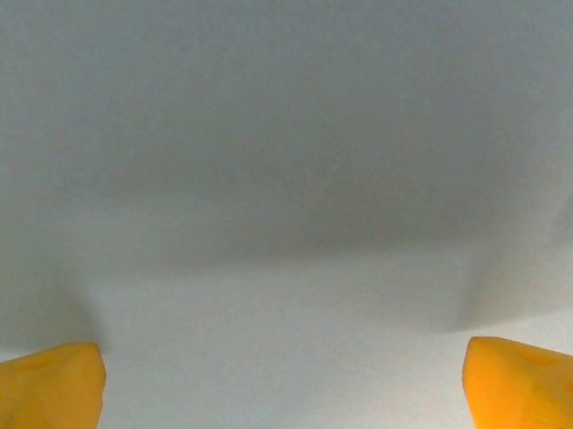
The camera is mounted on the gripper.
greater camera distance (the point at (227,367), the point at (286,150)): the point at (227,367)
distance camera to the point at (555,343): 4.2 inches
closer to camera (the point at (235,363) vs the point at (391,161)): the point at (391,161)
the point at (449,221) distance from viewpoint: 3.5 inches
viewer distance to the point at (136,355): 4.0 inches
